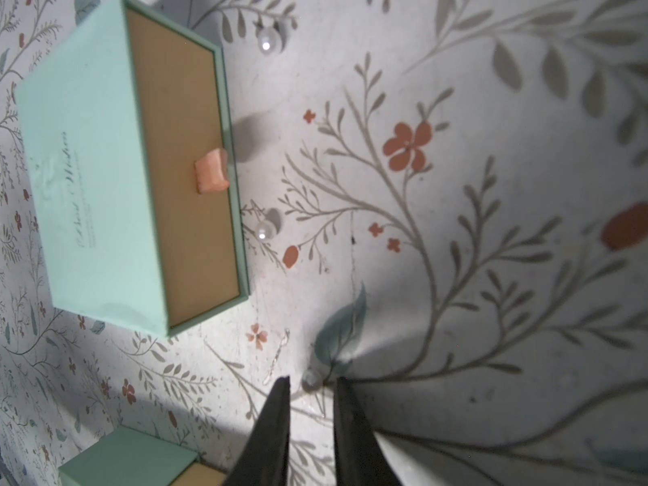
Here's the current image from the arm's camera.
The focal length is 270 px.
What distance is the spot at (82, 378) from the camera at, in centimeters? 21.4
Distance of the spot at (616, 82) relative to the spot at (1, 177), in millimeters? 415
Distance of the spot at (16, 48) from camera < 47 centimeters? Yes
